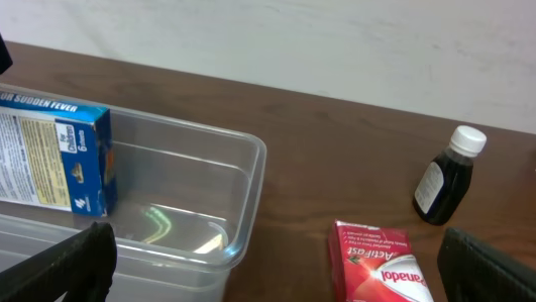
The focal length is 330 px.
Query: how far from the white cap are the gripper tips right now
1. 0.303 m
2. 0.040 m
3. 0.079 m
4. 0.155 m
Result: 1
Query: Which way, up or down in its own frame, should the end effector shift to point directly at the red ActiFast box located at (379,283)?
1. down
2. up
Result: 1
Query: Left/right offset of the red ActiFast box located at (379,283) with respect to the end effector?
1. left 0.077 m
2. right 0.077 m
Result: 2
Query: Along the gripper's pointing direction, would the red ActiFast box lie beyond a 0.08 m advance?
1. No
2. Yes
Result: 2
